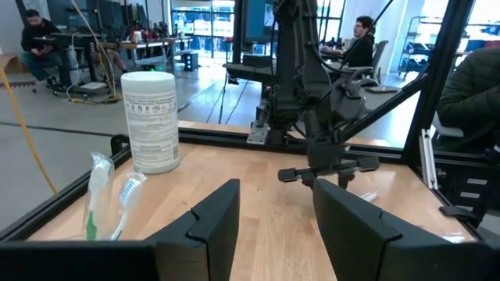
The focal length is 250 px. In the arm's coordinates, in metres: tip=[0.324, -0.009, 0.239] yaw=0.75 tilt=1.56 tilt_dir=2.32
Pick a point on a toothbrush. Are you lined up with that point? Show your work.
Toothbrush: pixel (130, 192)
Going straight down, the gripper lands: below the picture
Offset right in the picture ~ -0.119 m
Offset up in the picture ~ 0.105 m
Picture right, in the arm's axes = (cos(yaw), sin(yaw)) = (cos(0.75), sin(0.75)) = (0.732, 0.682)
Picture up, in the arm's axes = (-sin(yaw), cos(yaw)) = (-0.682, 0.732)
Move = offset right * picture right + offset up * picture up = -0.119 * (0.732, 0.682) + 0.105 * (-0.682, 0.732) = (-0.159, -0.004) m
Goal = tip + move = (0.324, -0.009) + (-0.159, -0.004) = (0.165, -0.013) m
Distance to move = sqrt((-0.159)**2 + (-0.004)**2) = 0.159 m
Lined up (within 0.02 m)? 0.159 >= 0.02, so no
